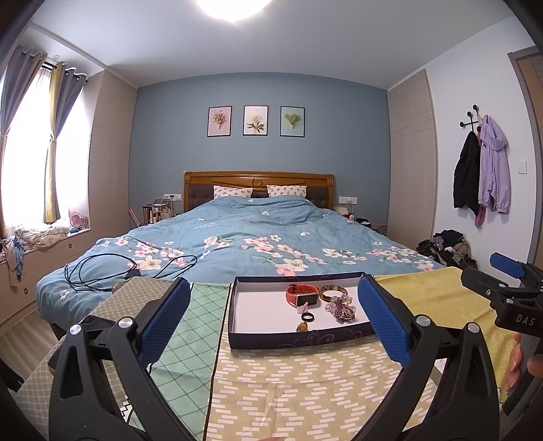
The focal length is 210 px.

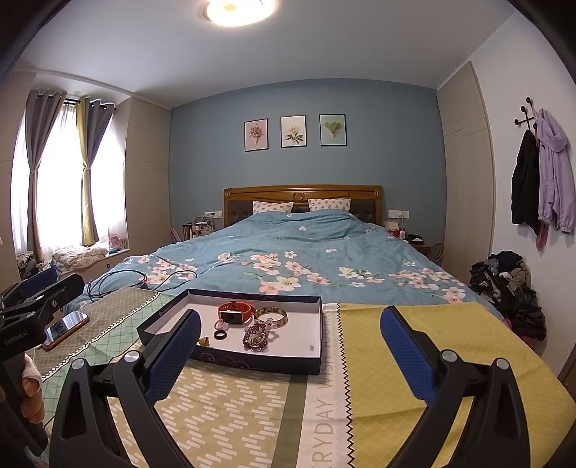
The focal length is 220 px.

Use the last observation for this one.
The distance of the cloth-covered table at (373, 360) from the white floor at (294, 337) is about 0.14 metres.
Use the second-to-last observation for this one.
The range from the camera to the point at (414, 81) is 1.67 metres.
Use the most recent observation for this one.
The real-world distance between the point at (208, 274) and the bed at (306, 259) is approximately 0.48 metres.
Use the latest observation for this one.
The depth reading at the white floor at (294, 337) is 0.35 metres.
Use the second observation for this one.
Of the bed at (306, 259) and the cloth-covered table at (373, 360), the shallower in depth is the cloth-covered table.
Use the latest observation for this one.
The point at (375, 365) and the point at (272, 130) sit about 2.62 metres from each other.
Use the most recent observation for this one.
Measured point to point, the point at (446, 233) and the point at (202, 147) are 3.27 metres apart.
